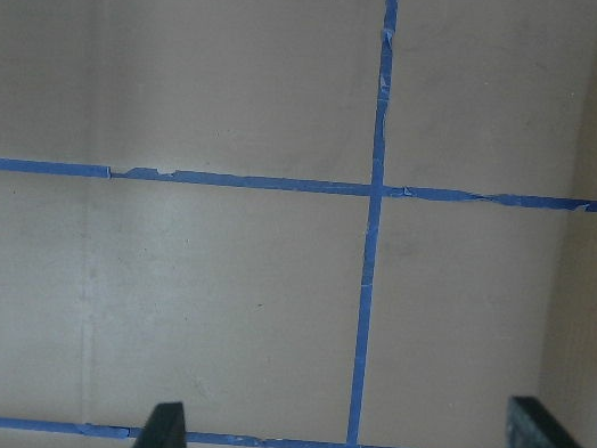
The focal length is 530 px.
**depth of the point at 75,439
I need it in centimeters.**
49.1 centimeters

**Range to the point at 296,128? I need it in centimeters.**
44.7 centimeters

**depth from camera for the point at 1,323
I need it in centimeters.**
47.8 centimeters

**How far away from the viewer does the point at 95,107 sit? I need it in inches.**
17.7 inches

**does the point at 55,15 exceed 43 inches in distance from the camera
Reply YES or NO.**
NO

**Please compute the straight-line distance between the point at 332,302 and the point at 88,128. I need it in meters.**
0.259 meters

